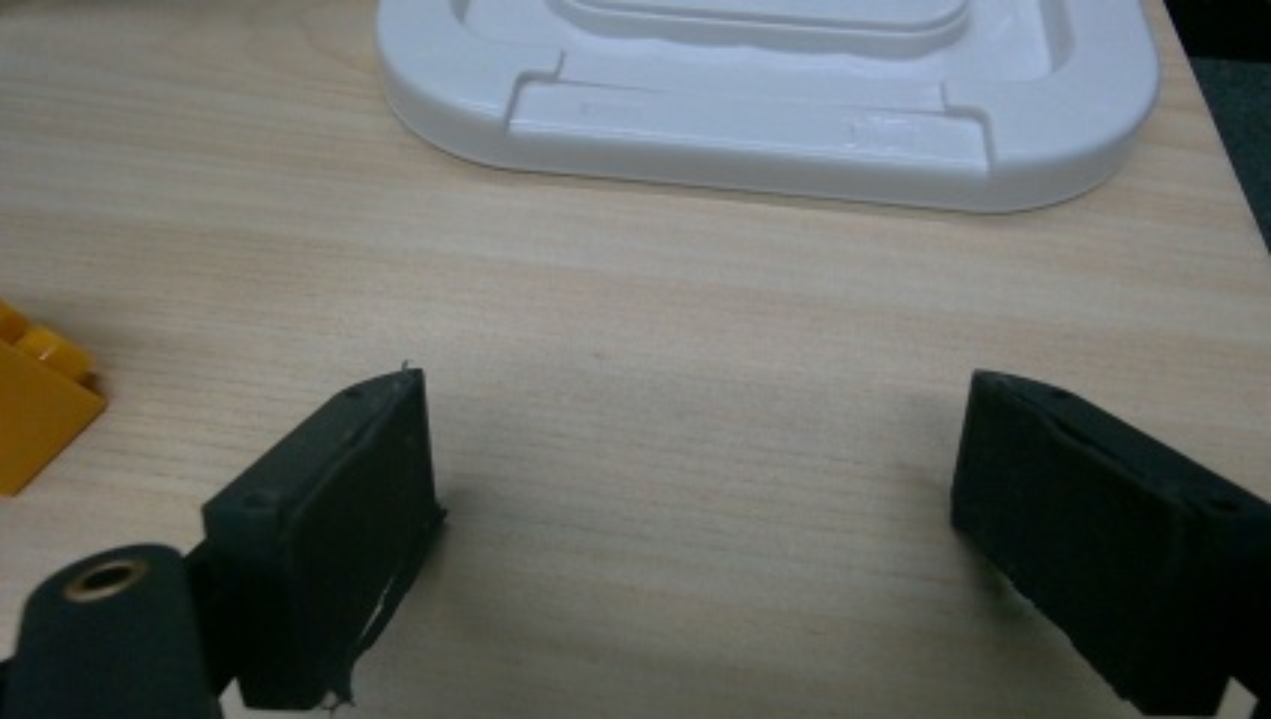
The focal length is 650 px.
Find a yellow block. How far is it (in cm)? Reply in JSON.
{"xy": [37, 411], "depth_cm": 10.0}
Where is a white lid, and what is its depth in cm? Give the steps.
Location: (780, 103)
Edges: (394, 106), (1149, 106)
Size in pixels = 1149 − 394 = 755 px
True size ≈ 15.1 cm
Depth = focal length × true size ÷ size in pixels = 650 × 15.1 ÷ 755 = 13.0 cm
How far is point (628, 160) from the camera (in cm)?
12.9
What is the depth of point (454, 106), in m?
0.13
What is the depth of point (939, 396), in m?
0.11
